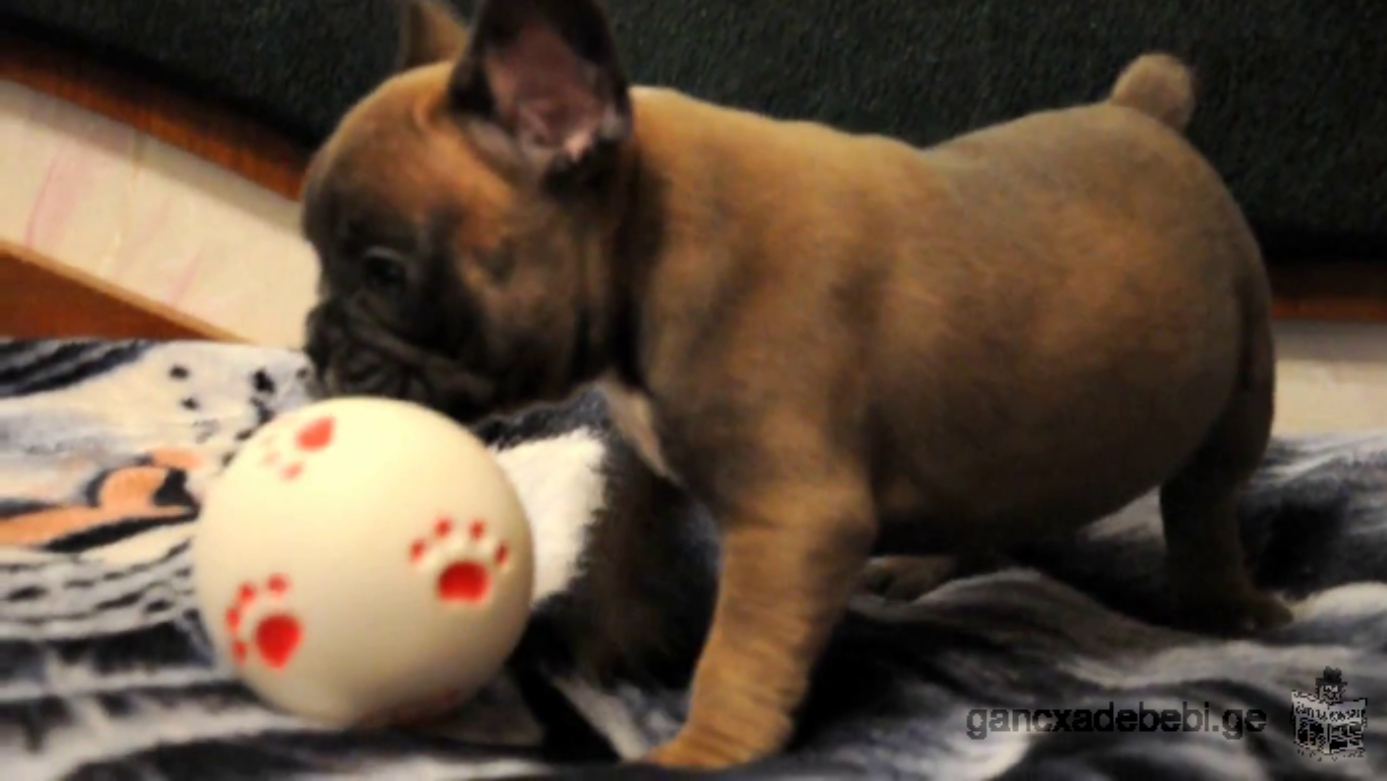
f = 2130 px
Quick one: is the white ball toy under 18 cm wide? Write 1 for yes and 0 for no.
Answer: 1
